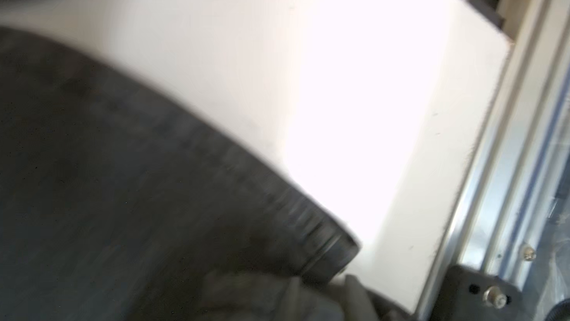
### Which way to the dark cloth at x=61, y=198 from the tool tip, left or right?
left

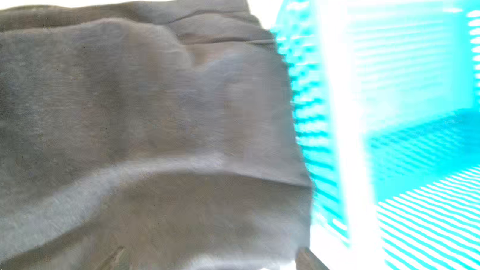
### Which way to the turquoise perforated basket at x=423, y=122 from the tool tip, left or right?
right

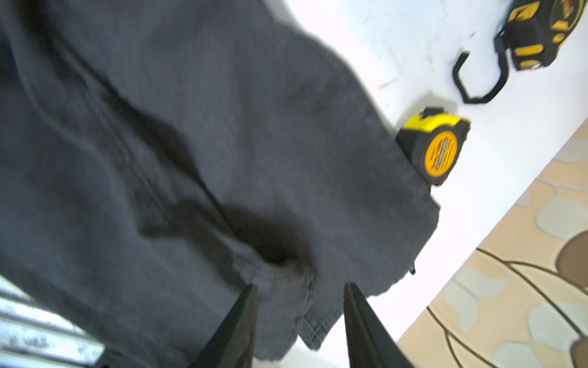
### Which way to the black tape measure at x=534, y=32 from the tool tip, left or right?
right

